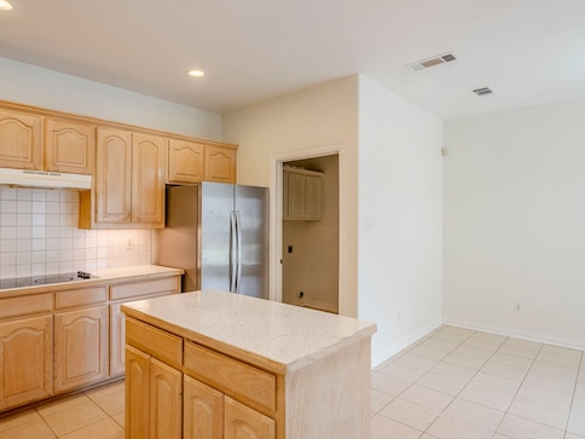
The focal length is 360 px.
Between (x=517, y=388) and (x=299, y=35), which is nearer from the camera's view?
(x=299, y=35)

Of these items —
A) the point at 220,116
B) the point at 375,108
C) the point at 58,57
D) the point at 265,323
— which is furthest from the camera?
the point at 220,116

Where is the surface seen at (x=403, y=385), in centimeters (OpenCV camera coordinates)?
(94, 143, 314)

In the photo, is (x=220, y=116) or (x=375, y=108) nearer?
(x=375, y=108)

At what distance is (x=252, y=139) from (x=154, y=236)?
1.55 meters

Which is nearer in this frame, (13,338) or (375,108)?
(13,338)

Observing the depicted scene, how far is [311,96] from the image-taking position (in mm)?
3670

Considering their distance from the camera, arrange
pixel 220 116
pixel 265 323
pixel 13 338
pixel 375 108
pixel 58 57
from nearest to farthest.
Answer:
pixel 265 323 < pixel 13 338 < pixel 58 57 < pixel 375 108 < pixel 220 116

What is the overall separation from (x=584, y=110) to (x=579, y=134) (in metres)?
0.25

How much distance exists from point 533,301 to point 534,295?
0.07 meters

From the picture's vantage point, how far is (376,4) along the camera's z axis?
2.30 meters

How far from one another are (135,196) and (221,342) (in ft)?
7.83

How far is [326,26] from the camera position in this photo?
8.30 feet

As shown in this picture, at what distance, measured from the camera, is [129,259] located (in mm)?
3610

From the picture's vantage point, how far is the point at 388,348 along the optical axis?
376 cm

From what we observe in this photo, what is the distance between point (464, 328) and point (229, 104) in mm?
4108

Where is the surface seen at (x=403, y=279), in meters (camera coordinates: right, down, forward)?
(1.21, 0.67, 4.07)

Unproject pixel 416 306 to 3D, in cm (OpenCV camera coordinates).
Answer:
(146, 104, 437)

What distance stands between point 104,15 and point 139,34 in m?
0.29

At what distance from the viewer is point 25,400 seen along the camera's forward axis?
8.00ft

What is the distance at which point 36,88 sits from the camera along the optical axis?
9.98ft

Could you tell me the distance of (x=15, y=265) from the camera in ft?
9.38

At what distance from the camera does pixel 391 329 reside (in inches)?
151
